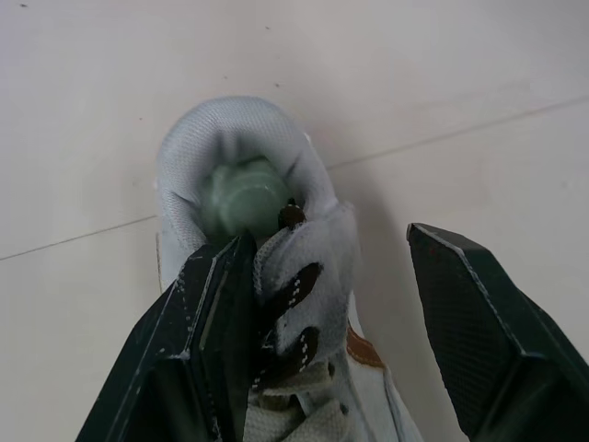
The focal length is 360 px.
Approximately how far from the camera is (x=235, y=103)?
0.097 meters

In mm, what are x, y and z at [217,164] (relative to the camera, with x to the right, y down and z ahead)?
(-22, -15, 102)

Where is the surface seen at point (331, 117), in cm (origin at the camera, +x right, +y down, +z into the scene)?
(1.6, -4.4, 16.0)

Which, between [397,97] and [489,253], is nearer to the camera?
[489,253]

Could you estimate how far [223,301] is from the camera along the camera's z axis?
67 millimetres

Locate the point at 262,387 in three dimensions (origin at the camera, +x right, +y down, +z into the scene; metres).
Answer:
(-0.008, 0.038, 0.080)

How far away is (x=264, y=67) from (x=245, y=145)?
8.9cm

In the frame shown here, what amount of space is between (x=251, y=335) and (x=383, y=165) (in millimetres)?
96

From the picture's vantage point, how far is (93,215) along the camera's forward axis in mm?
146

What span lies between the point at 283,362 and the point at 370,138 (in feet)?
0.346

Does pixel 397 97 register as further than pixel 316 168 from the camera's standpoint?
Yes

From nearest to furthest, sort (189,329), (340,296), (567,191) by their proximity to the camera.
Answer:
(189,329), (340,296), (567,191)

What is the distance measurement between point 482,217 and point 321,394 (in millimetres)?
91

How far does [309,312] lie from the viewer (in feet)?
0.273

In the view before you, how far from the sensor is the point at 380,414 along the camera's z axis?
9.5 cm

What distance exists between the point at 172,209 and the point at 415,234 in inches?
2.51

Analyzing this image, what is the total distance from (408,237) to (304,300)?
38 millimetres

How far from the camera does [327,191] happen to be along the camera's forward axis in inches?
3.99

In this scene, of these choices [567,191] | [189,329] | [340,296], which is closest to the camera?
[189,329]

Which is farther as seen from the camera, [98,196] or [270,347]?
[98,196]

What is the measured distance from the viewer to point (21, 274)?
13.8 cm

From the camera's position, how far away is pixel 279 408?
8.4cm

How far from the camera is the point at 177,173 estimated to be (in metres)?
0.096
